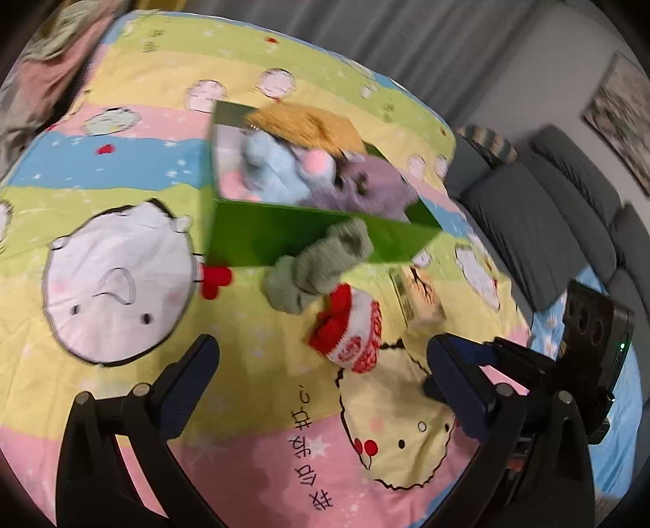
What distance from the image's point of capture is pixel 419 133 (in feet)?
1.954

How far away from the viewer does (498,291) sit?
46.9 cm

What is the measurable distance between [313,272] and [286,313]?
5.4cm

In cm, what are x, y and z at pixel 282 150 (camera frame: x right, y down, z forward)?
(-3.7, -9.9, 19.5)

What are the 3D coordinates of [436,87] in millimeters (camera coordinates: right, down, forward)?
(570, -920, 947)

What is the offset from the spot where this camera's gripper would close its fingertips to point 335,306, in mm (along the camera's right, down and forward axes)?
(8, -3, 65)

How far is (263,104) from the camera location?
15.60 inches

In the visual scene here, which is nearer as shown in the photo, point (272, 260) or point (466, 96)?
point (272, 260)

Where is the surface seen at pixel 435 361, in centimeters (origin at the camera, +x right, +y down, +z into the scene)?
(4.7, 4.1, 9.4)

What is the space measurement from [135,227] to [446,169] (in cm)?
92.1

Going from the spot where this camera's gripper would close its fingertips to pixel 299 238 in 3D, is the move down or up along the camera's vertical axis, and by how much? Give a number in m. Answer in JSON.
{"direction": "up", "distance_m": 0.057}

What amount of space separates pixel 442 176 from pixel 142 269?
0.828 metres

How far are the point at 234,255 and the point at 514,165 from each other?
3.663ft

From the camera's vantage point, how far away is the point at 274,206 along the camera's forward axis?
161mm

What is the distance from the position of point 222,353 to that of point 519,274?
2.989 feet

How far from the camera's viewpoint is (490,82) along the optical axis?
0.932m

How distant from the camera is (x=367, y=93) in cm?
49.2

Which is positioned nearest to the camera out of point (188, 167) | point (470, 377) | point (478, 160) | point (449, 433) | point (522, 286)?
point (470, 377)

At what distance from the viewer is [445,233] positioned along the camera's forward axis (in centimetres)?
47.7

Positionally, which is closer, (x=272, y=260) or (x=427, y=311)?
(x=272, y=260)

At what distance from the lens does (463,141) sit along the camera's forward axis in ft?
2.728

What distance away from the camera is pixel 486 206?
78.6 cm

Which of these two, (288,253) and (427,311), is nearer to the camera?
(288,253)

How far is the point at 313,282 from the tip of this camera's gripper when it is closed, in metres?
0.046

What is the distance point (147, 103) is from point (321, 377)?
0.492 meters

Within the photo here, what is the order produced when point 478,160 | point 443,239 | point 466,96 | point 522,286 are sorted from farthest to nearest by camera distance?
point 466,96
point 478,160
point 522,286
point 443,239

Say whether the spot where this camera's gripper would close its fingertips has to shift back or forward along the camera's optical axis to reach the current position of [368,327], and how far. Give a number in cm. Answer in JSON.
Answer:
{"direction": "forward", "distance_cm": 5.2}
